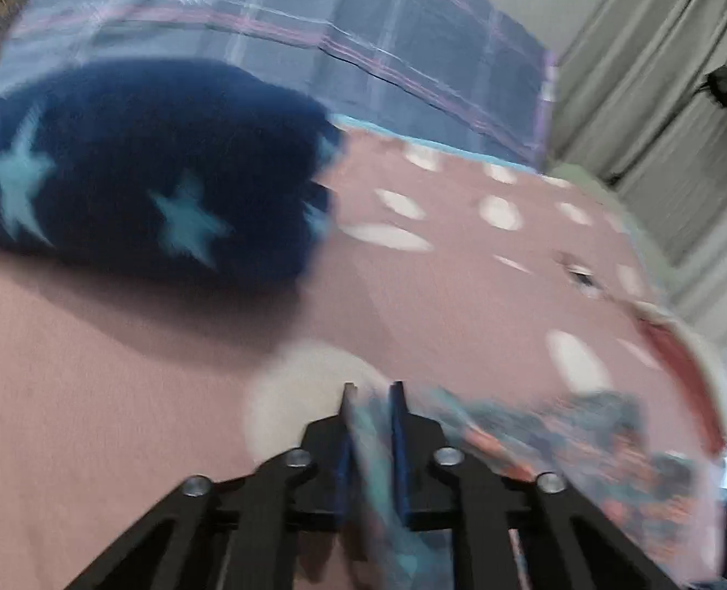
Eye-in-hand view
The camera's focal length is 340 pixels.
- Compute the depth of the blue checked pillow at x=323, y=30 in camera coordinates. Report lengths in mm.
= 547
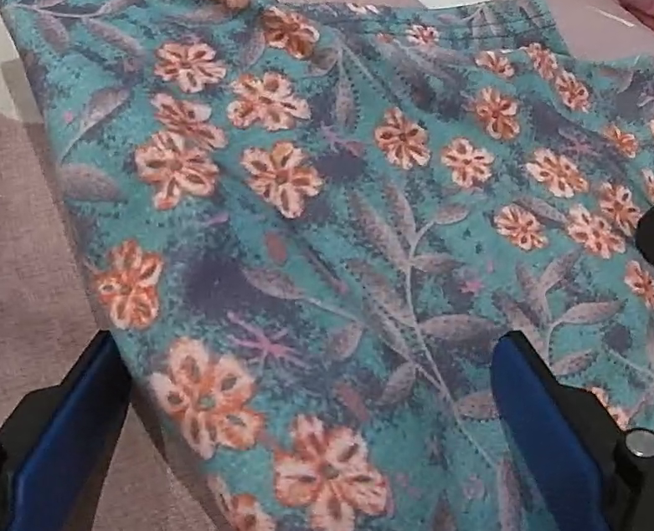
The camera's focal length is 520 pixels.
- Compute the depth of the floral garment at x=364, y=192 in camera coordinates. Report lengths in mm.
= 124
